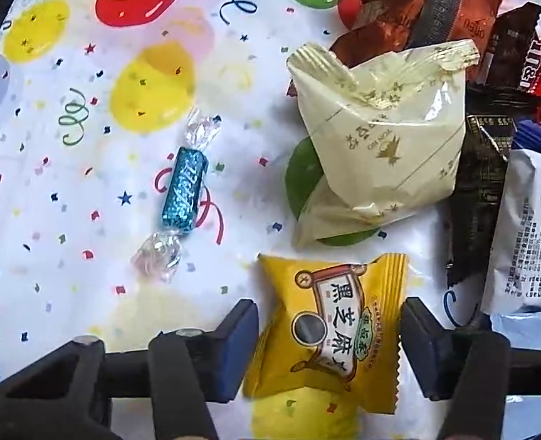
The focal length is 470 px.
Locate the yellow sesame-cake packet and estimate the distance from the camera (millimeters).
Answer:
(330, 341), 145 millimeters

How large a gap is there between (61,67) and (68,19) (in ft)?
0.104

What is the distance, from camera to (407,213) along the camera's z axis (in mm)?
156

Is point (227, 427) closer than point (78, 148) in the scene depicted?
Yes

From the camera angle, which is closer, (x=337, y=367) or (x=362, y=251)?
(x=337, y=367)

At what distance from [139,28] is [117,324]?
5.50 inches

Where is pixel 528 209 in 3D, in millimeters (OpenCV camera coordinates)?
(89, -3, 145)

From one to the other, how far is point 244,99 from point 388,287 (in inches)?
4.07

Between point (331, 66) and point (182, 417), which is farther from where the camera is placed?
point (331, 66)

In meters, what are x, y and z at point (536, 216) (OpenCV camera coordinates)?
(0.092, 0.000, 0.145)

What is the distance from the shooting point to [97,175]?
18.7cm

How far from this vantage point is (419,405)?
16.3 centimetres

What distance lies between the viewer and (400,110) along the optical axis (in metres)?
0.138

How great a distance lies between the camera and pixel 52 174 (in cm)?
18.7

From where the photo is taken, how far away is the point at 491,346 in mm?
91

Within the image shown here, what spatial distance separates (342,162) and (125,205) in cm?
9.2

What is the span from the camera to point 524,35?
0.172 metres

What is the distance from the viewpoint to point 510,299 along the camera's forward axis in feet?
0.490
